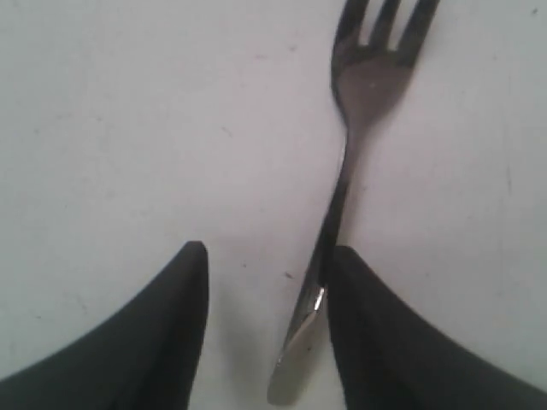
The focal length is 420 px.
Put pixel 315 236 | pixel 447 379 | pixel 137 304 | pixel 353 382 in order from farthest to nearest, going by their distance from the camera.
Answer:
pixel 315 236 → pixel 353 382 → pixel 137 304 → pixel 447 379

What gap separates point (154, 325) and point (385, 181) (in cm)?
8.3

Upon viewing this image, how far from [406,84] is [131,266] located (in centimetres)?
10.5

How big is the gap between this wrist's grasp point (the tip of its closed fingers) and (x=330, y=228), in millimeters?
29

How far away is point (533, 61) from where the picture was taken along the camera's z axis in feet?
0.410

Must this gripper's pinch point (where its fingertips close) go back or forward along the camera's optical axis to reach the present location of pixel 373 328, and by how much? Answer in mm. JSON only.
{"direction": "back", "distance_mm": 24}

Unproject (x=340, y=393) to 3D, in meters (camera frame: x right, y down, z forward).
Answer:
(0.024, 0.073, 0.152)

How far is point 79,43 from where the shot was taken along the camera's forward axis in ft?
0.401

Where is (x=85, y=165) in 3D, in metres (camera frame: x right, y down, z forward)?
(-0.058, -0.007, 0.131)

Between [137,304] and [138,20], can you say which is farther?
[138,20]

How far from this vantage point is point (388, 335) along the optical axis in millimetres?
89

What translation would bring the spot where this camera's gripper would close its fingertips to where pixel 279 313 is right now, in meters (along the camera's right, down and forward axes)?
(0.003, 0.011, 0.025)

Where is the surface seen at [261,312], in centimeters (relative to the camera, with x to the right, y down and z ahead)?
(-0.4, 4.2, 14.5)

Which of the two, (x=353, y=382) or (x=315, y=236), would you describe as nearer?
(x=353, y=382)

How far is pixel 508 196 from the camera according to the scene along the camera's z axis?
0.136 m

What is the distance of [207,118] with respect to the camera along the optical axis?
0.422ft

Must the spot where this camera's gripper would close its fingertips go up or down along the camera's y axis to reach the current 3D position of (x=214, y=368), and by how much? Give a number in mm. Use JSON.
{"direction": "down", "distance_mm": 33}

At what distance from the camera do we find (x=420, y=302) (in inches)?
5.67

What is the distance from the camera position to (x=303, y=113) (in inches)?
5.06

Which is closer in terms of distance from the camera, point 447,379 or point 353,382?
point 447,379

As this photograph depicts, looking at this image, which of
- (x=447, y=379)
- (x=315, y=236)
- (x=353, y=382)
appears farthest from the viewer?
(x=315, y=236)

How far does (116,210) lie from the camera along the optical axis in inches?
5.34

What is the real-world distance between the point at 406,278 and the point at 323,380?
0.159 ft

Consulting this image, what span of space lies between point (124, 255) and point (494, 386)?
111 millimetres

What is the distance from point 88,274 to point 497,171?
0.136 meters

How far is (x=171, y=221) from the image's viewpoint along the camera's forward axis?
0.137 metres

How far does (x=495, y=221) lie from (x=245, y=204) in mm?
81
